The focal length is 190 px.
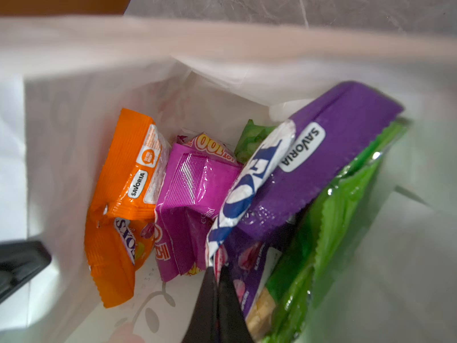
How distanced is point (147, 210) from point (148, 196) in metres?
0.012

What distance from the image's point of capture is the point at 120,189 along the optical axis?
134 millimetres

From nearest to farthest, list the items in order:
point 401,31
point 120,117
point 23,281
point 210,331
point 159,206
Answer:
point 210,331, point 23,281, point 120,117, point 159,206, point 401,31

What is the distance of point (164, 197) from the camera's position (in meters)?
0.159

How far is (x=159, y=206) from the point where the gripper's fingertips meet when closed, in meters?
0.085

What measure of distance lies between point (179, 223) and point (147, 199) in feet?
0.148

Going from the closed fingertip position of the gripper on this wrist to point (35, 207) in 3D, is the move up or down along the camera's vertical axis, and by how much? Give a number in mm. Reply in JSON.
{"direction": "up", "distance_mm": 33}

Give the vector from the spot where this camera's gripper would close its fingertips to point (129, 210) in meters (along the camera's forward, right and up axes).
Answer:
(0.046, -0.068, 0.021)

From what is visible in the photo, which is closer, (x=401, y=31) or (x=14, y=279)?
(x=14, y=279)

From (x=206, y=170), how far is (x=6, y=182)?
11.4 centimetres

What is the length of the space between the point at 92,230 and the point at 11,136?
0.083 metres

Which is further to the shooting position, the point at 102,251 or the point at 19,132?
the point at 102,251

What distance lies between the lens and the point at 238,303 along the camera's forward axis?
0.071 m

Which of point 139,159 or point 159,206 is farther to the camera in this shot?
point 159,206

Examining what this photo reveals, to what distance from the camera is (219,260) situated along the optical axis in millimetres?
92

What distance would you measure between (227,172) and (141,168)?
0.068 metres

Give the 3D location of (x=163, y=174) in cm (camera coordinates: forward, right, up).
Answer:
(15.8, -5.5, -0.2)

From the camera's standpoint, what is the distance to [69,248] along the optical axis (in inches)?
4.38

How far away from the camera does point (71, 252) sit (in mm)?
114

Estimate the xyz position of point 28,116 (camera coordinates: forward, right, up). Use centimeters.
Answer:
(6.8, -7.6, 1.9)

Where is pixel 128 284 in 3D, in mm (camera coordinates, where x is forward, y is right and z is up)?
(140, -74, -78)

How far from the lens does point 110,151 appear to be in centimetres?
12.5

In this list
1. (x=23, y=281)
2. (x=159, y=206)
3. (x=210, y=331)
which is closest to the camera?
(x=210, y=331)

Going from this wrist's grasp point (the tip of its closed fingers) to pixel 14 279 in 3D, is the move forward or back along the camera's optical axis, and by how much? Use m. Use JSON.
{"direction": "back", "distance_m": 0.017}

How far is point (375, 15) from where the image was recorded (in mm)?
295

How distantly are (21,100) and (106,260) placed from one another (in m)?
0.108

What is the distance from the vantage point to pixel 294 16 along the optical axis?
1.048ft
